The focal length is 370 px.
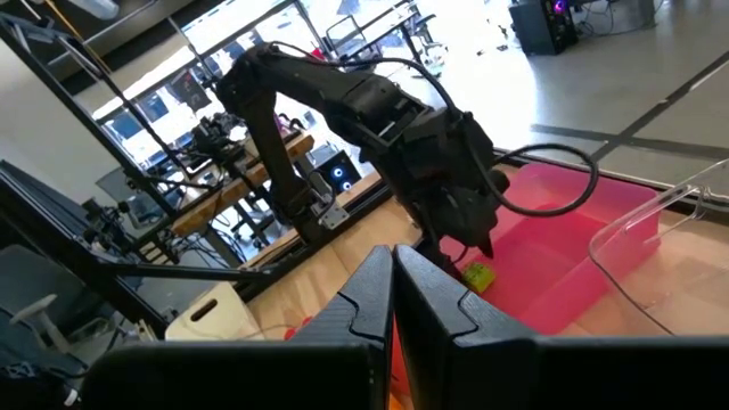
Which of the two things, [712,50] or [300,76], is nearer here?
[300,76]

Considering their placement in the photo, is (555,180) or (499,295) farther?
(555,180)

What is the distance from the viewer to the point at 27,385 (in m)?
0.680

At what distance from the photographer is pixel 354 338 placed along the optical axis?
5.8 cm

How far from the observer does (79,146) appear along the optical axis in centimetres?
340.0

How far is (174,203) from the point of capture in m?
1.897

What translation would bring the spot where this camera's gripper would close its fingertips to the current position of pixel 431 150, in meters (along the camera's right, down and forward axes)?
(0.053, -0.069, 0.241)

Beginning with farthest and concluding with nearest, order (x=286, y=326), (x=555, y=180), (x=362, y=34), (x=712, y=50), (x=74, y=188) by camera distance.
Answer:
1. (x=362, y=34)
2. (x=74, y=188)
3. (x=712, y=50)
4. (x=286, y=326)
5. (x=555, y=180)

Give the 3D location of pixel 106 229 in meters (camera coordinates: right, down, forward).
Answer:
(-1.209, 0.118, 1.726)

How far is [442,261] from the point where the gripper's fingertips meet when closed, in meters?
0.333

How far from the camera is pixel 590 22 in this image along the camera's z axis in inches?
129.75

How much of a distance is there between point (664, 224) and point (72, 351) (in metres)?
2.797

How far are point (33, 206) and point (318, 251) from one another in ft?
1.619

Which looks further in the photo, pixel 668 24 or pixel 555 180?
pixel 668 24

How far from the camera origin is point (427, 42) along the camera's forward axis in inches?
177.32

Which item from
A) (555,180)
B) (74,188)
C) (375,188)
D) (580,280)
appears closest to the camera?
(580,280)

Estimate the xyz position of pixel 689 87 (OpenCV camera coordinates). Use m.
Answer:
(1.854, -0.667, 2.086)

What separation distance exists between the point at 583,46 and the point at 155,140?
3685mm

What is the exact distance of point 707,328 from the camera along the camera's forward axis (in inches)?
12.50

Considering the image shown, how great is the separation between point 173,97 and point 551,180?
4.003m

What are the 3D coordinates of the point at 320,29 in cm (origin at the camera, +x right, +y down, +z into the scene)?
(-48.6, -197.7, 416.0)

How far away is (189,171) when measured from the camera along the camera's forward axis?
2.349 metres

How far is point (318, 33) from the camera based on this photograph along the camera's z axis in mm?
4154

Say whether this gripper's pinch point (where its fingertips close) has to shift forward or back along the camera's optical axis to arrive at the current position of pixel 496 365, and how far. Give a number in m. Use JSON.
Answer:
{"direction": "back", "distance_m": 0.062}

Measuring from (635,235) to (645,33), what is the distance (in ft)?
11.403

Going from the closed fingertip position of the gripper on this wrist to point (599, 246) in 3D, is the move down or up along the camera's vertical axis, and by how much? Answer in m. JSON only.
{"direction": "down", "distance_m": 0.024}

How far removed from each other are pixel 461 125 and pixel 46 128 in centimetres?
423.3
